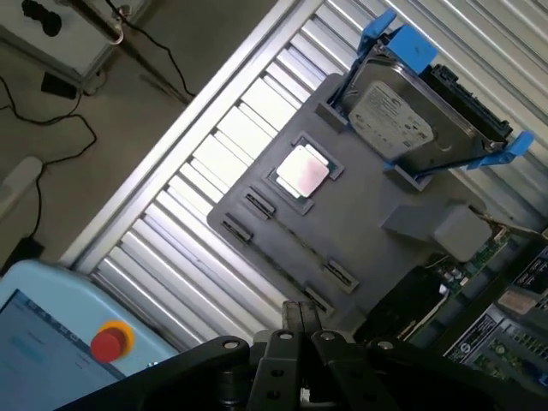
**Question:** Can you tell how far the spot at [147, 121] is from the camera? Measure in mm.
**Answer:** Along the camera's viewing axis, the spot at [147, 121] is 1212 mm out.

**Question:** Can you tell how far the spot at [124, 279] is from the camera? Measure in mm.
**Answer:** Along the camera's viewing axis, the spot at [124, 279] is 368 mm out.

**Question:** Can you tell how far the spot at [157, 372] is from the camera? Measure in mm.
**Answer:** Along the camera's viewing axis, the spot at [157, 372] is 86 mm out.

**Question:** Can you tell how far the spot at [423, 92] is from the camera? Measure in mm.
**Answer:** Along the camera's viewing axis, the spot at [423, 92] is 205 mm out.

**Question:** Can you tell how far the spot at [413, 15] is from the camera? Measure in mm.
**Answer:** Along the camera's viewing axis, the spot at [413, 15] is 354 mm out.

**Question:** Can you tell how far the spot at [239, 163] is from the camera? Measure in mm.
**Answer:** Along the camera's viewing axis, the spot at [239, 163] is 360 mm out.

